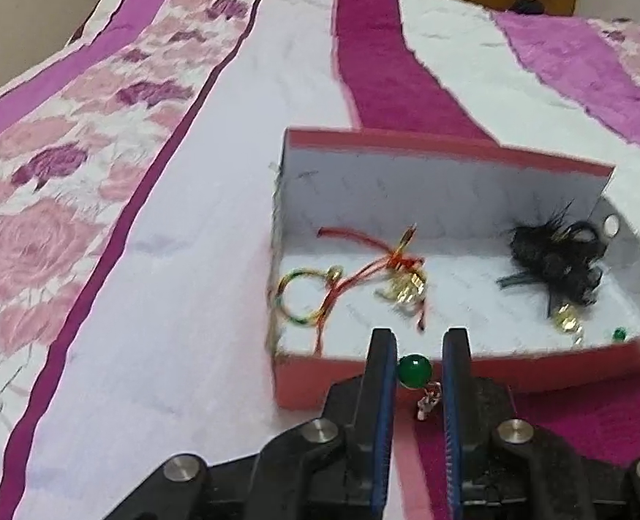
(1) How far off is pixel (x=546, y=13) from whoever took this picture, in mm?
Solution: It's 2197 millimetres away.
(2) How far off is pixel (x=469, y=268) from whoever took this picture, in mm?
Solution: It's 322 millimetres away.
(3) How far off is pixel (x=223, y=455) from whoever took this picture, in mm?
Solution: It's 201 millimetres away.
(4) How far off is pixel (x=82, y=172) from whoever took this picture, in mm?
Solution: It's 381 millimetres away.
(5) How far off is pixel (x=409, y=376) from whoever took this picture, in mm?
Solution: It's 115 millimetres away.
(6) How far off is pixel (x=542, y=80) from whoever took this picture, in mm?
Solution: It's 830 millimetres away.
